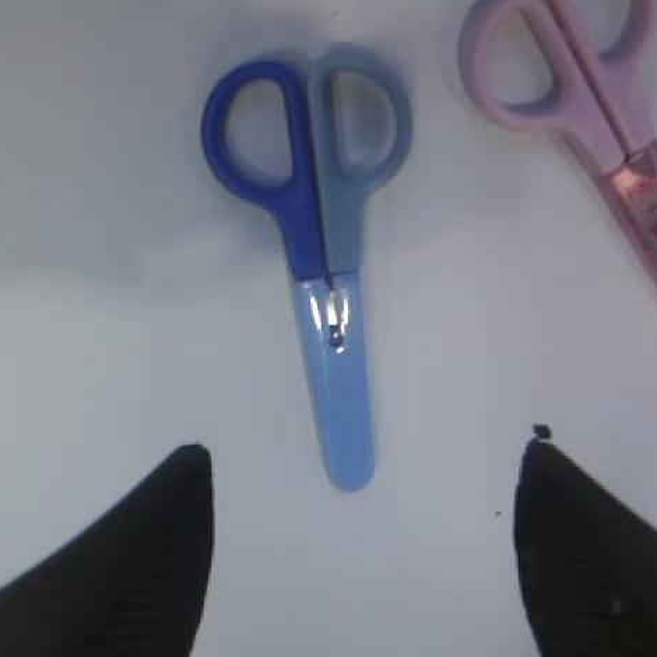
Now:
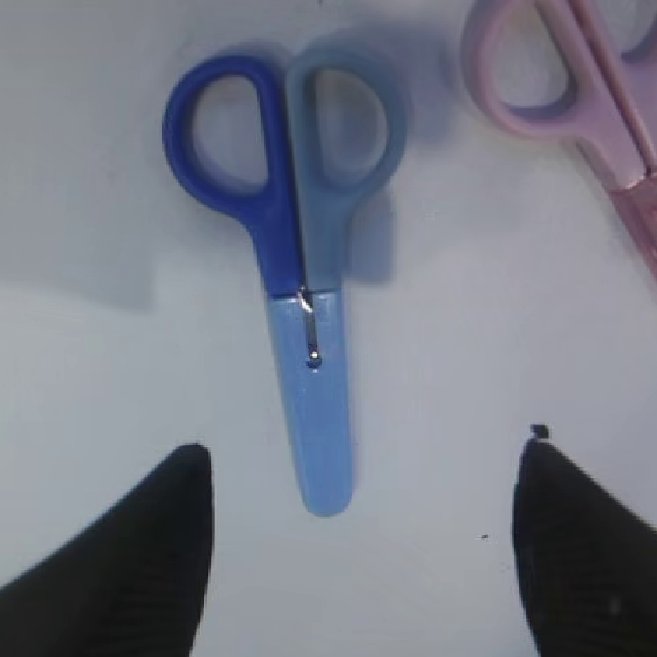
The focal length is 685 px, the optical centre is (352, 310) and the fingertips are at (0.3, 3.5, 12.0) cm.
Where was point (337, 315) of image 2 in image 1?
[356, 297]
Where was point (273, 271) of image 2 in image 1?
[298, 256]
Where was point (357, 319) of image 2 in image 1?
[372, 304]
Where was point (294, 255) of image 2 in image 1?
[316, 240]
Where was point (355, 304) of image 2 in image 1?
[370, 288]
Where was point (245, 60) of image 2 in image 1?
[272, 65]
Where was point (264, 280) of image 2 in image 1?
[290, 264]
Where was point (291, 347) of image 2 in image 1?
[315, 327]
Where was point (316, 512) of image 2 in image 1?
[339, 487]
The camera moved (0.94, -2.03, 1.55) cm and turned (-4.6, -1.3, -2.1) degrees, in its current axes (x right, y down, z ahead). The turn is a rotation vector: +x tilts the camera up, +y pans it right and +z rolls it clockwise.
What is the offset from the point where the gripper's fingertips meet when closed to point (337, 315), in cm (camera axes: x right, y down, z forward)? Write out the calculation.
Match in image 1: (356, 297)
Lens distortion: small
Corrected for the turn = (356, 297) rotated by (4.6, 1.3, 2.1) degrees = (373, 242)
Shift in y = 242 - 315 = -73 px
Pixels from centre = 242 - 310 = -68 px
Depth = (focal length * move down - pixels from centre * move ahead) / shift = (685 * (-2.03) - (-68) * 1.55) / (-73) = (-1390.55 - (-105.4)) / (-73) = -1285.15 / (-73) = 17.6 cm
Right of the camera = (x - centre x) * depth / focal length = (337 - 352) * 17.6 / 685 = -0.4 cm
Down from the camera = (y - centre y) * depth / focal length = (315 - 310) * 17.6 / 685 = 0.1 cm
Offset = (right, down, depth) - fingertips = (-0.4, 0.1, 17.6) - (0.3, 3.5, 12.0) = (-0.7, -3.4, 5.6) cm
Is that point where the fingertips would close? no
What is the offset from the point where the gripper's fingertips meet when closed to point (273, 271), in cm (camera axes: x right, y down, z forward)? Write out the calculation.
Match in image 1: (298, 256)
Lens distortion: small
Corrected for the turn = (298, 256) rotated by (4.6, 1.3, 2.1) degrees = (316, 199)
Shift in y = 199 - 271 = -72 px
Pixels from centre = 199 - 310 = -111 px
Depth = (focal length * move down - pixels from centre * move ahead) / shift = (685 * (-2.03) - (-111) * 1.55) / (-72) = (-1390.55 - (-172.05)) / (-72) = -1218.5 / (-72) = 16.9 cm
Right of the camera = (x - centre x) * depth / focal length = (273 - 352) * 16.9 / 685 = -1.9 cm
Down from the camera = (y - centre y) * depth / focal length = (271 - 310) * 16.9 / 685 = -1.0 cm
Offset = (right, down, depth) - fingertips = (-1.9, -1.0, 16.9) - (0.3, 3.5, 12.0) = (-2.2, -4.5, 4.9) cm
Is that point where the fingertips would close? no
